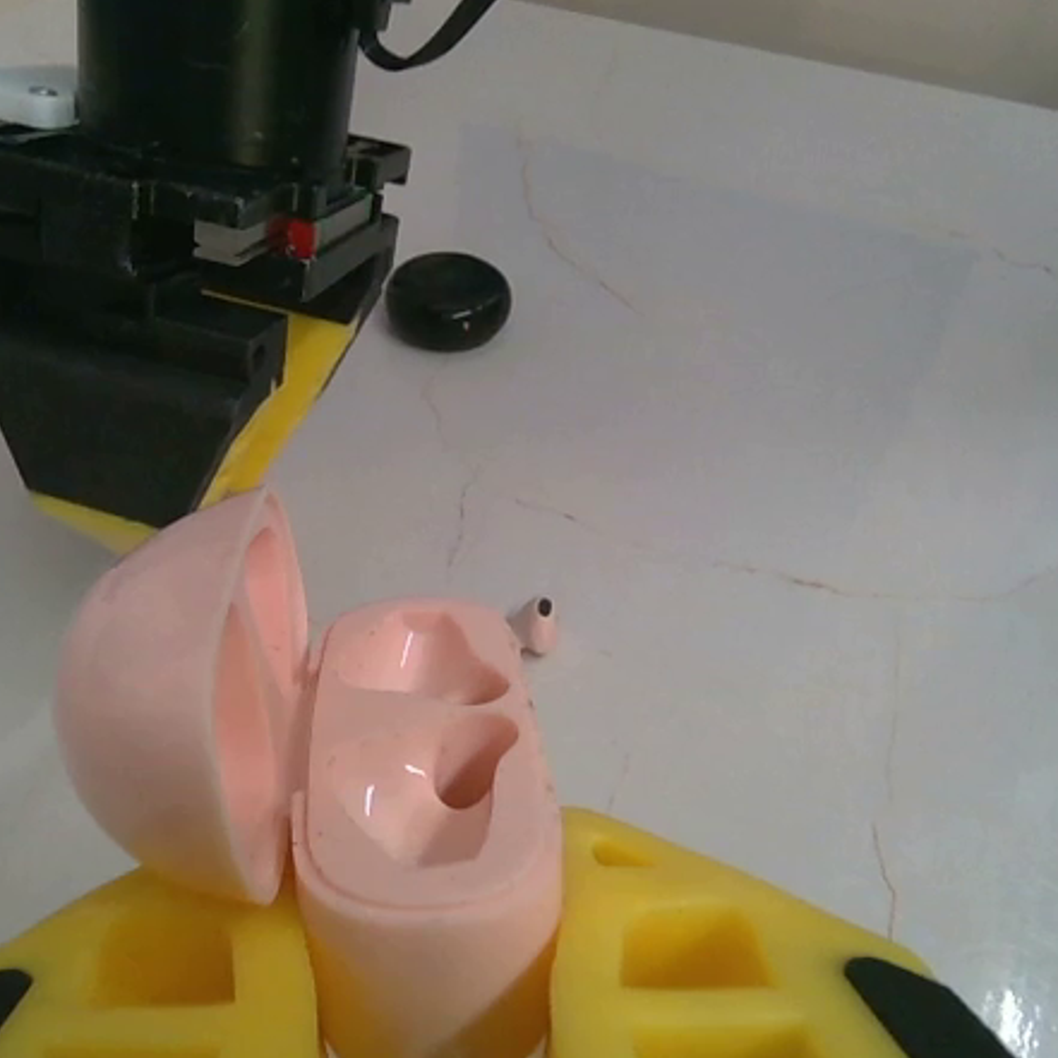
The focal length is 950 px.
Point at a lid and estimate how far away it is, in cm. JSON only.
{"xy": [185, 646], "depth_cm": 6.7}
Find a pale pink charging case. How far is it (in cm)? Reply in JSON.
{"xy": [382, 749], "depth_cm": 7.9}
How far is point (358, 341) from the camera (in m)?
0.36
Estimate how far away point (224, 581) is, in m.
0.07
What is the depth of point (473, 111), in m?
0.52
